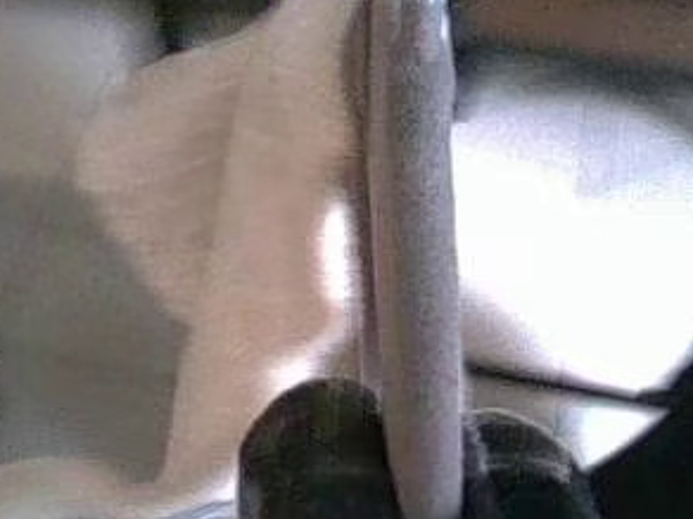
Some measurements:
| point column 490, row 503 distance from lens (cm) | 7 |
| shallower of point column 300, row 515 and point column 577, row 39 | point column 300, row 515 |
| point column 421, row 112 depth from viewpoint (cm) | 8 |
